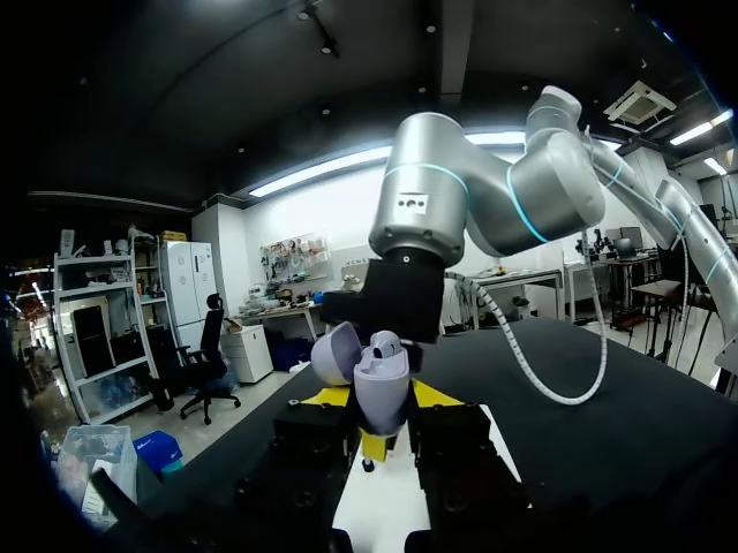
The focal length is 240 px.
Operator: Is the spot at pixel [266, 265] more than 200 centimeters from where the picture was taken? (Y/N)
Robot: Y
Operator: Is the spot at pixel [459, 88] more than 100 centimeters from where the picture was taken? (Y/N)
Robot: Y
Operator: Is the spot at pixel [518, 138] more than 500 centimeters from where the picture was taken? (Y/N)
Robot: N
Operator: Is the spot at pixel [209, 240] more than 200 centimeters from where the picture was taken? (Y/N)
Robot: Y
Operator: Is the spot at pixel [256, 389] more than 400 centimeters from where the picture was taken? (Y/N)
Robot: N
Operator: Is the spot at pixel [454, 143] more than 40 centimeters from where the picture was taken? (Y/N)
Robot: N
